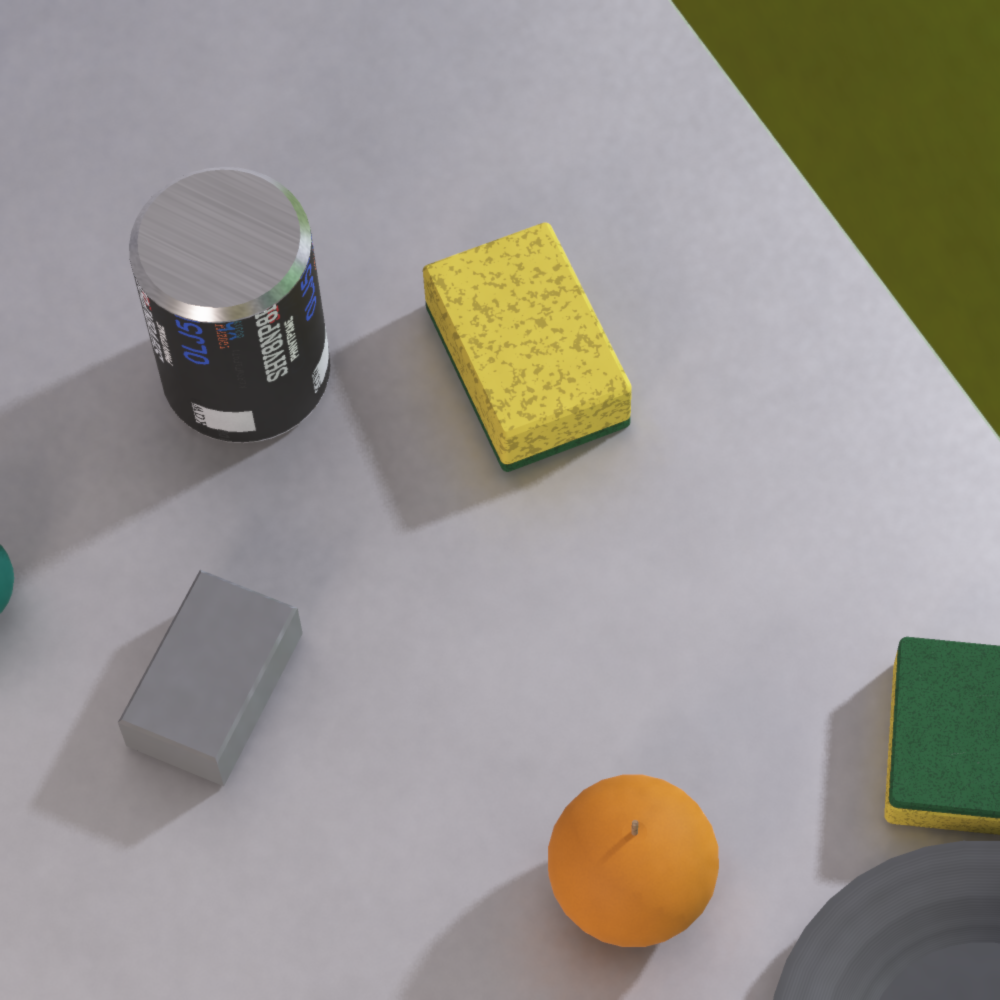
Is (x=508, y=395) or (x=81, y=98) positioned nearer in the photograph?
(x=508, y=395)

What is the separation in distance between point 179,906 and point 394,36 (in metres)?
0.432

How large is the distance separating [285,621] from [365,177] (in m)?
0.237

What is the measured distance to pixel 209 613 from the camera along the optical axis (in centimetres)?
116.9

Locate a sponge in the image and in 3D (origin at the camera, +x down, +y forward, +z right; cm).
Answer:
(527, 346), at (-6.5, 121.7, 1.2)

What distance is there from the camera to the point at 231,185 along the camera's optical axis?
3.826 ft

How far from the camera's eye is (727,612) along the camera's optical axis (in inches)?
47.02

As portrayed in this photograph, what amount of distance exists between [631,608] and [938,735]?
0.141m

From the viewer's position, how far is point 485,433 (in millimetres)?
1233

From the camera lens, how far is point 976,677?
1152 mm

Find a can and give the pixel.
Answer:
[232,303]

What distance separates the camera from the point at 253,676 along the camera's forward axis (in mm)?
1156

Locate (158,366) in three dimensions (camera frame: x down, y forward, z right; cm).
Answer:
(-5.7, 121.6, -14.5)

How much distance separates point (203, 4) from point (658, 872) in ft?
1.636

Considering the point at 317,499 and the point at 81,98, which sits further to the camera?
the point at 81,98

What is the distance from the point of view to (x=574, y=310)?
1.224 meters

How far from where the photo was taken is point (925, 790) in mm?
1130

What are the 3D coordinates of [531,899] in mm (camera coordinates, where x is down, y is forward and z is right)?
(159, 1139, 13)

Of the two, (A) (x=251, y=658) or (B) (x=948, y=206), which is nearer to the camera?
(A) (x=251, y=658)
